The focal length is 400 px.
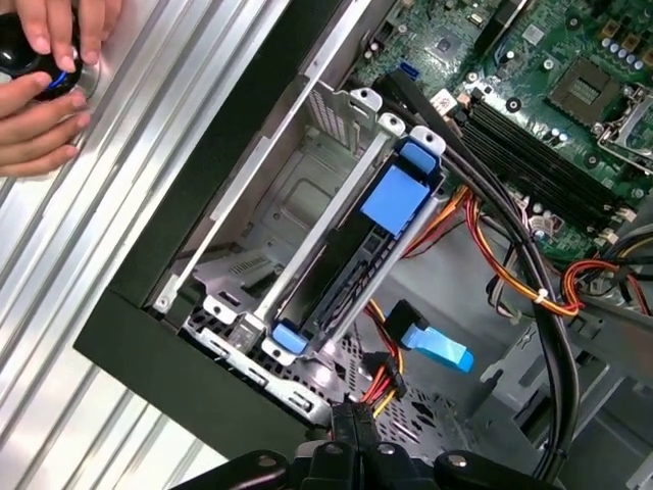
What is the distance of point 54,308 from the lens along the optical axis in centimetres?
37.4

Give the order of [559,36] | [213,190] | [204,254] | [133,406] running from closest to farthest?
[213,190] → [204,254] → [559,36] → [133,406]

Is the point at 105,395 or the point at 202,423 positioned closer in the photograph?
the point at 202,423

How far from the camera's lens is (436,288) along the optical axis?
0.345m

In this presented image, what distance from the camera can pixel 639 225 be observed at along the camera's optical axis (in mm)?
319

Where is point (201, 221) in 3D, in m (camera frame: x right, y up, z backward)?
(-0.056, 0.013, -0.180)

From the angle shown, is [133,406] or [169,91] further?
[133,406]

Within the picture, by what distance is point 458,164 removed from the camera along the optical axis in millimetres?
253

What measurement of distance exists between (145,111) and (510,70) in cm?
30.6

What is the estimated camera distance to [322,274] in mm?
197

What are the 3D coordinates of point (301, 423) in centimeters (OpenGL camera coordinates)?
(-1.2, -7.9, -18.4)

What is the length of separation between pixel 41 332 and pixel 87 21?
277 millimetres

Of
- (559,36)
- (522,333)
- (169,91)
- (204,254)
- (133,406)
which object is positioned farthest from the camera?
(133,406)

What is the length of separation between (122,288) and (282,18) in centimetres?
13.7

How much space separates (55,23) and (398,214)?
310mm

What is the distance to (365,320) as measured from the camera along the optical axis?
35.1 centimetres

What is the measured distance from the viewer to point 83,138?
1.179ft

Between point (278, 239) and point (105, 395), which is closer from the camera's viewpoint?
point (278, 239)

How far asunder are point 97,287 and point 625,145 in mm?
457

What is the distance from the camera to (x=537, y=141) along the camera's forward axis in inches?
12.11

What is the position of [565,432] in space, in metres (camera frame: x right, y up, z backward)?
(0.127, -0.097, -0.213)

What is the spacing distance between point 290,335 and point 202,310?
4.5cm

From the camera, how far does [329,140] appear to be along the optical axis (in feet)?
1.105
